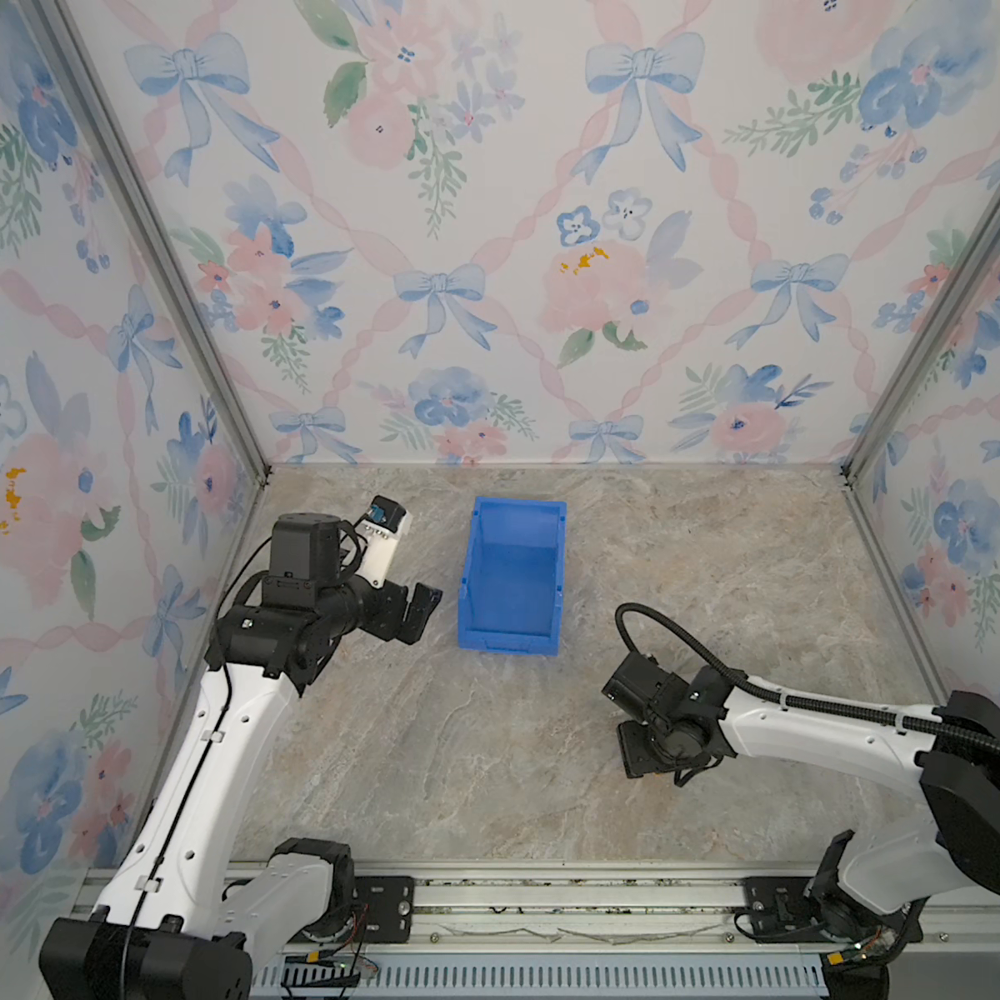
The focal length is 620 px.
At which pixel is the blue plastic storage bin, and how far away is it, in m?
(523, 542), 1.108 m
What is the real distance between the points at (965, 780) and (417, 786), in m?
0.643
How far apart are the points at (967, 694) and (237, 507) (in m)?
1.162
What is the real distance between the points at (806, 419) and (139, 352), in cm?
111.7
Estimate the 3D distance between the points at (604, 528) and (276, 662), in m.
0.736
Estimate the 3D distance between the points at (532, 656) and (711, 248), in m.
0.672
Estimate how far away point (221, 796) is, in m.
0.431
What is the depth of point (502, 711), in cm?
91.7
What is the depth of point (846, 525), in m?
1.144
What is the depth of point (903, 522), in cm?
110.6
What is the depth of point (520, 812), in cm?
83.3
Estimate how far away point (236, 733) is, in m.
0.460
